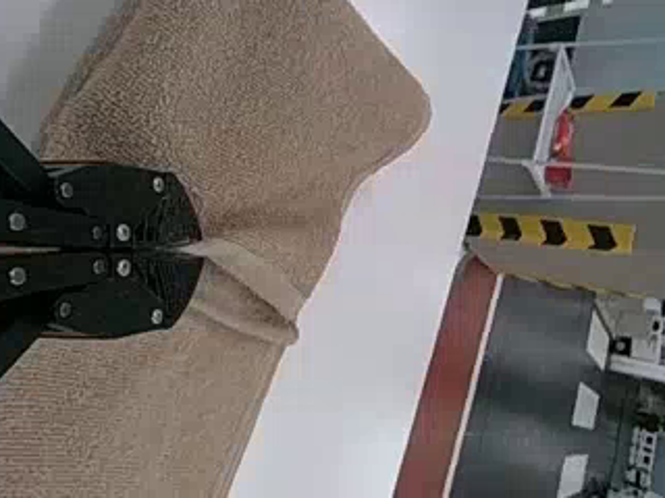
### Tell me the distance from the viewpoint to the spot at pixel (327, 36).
0.8ft.

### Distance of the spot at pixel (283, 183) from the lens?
0.8ft.

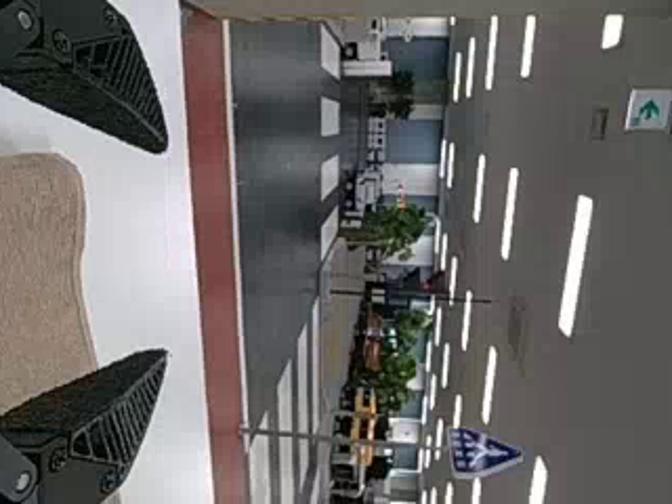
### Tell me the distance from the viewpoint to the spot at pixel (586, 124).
12.7ft.

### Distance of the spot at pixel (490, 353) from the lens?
23.0ft.

